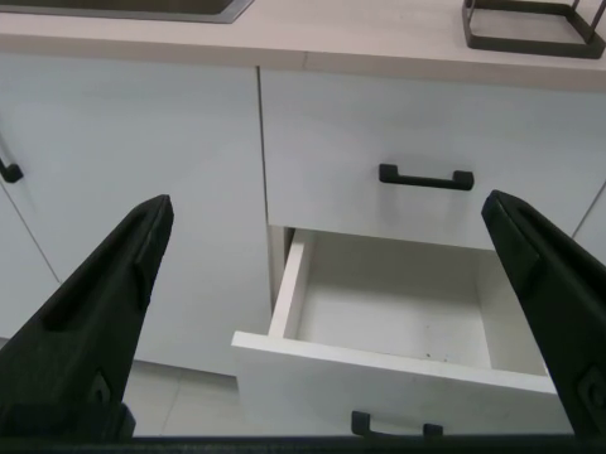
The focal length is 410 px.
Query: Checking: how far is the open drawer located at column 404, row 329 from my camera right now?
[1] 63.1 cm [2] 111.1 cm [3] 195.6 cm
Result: 1
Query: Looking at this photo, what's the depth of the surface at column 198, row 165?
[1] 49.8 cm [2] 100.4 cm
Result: 1
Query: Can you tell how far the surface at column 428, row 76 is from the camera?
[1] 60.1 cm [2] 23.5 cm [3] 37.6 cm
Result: 3
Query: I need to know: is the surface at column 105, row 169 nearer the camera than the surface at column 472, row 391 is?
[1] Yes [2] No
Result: 2
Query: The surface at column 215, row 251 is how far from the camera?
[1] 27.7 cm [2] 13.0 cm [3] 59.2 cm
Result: 3
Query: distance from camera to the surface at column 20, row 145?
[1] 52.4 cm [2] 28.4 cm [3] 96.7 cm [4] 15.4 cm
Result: 1
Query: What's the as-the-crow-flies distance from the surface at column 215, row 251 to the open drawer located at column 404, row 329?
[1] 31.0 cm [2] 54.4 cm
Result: 1
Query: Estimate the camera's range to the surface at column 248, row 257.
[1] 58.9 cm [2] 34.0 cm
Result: 1
